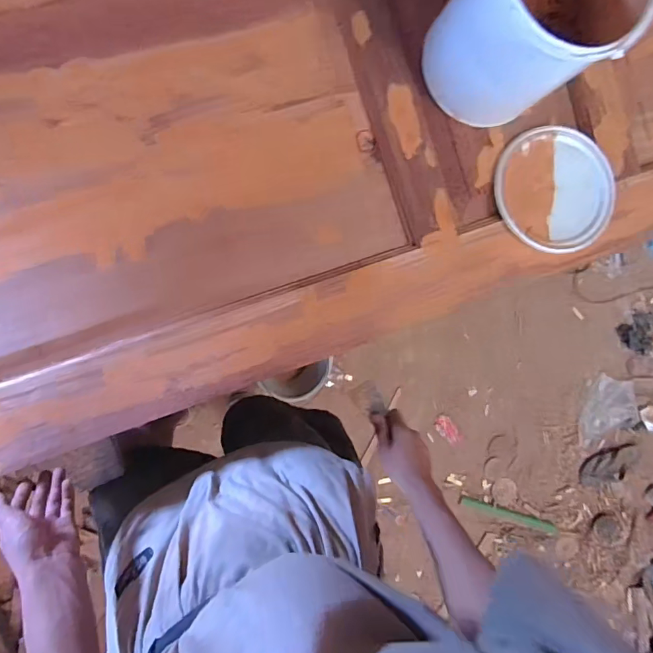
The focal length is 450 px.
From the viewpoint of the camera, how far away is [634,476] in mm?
1858

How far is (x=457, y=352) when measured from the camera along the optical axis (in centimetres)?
160.1

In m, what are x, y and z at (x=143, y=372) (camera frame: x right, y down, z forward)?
(-0.239, 0.059, 0.563)

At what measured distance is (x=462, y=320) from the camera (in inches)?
63.12

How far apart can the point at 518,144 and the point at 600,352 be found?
143.5 cm

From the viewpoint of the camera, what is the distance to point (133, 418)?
1.836ft

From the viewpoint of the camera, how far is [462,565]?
0.533 m

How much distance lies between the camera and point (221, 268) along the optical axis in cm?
58.4

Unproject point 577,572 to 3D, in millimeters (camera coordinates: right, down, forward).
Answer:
(958, 943, 1800)

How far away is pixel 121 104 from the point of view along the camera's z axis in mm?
539

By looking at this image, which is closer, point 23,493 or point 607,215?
point 23,493

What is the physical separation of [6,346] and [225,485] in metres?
0.325

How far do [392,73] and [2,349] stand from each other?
2.035 ft

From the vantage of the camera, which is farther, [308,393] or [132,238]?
[308,393]

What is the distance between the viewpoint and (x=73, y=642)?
394 millimetres

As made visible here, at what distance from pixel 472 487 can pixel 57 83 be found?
168.6 cm

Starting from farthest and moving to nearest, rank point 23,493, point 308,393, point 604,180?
1. point 308,393
2. point 604,180
3. point 23,493

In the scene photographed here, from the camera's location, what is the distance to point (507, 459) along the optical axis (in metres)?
1.709

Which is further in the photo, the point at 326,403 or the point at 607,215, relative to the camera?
the point at 326,403

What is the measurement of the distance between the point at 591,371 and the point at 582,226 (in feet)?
4.269

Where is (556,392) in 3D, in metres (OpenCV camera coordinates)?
(0.849, 0.246, 1.734)

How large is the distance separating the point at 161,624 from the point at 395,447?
38.3 cm

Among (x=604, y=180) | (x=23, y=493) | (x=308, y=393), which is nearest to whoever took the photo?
(x=23, y=493)
